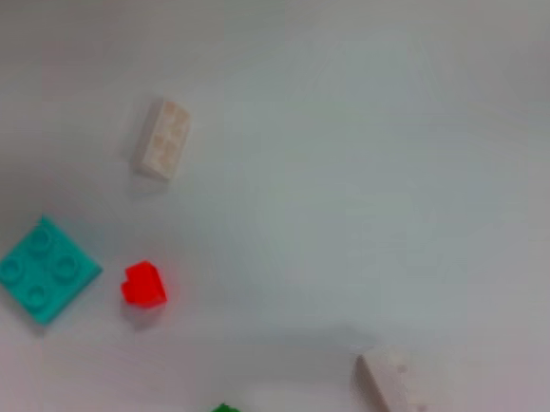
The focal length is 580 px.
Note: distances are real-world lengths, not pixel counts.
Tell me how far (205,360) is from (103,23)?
16.3cm

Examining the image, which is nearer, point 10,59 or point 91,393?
point 91,393

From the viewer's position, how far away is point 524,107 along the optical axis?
10.05 inches

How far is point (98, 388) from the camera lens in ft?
0.762

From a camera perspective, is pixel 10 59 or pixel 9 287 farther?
pixel 10 59

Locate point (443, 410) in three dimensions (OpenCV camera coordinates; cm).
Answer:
(6.5, 7.9, 22.4)

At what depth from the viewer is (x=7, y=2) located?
280mm

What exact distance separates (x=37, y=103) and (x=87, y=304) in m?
0.095

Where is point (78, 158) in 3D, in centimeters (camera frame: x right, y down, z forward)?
(-8.7, -2.1, 25.8)

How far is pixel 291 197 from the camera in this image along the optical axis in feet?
0.818

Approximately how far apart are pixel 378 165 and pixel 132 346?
0.128 m

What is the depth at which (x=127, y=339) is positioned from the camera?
237 millimetres

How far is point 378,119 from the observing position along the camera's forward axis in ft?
0.843

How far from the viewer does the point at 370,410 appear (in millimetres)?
225

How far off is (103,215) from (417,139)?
14.0cm

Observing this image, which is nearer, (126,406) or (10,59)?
(126,406)

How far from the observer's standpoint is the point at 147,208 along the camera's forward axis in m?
0.251

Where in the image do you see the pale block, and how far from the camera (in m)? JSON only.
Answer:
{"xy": [163, 138], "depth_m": 0.247}
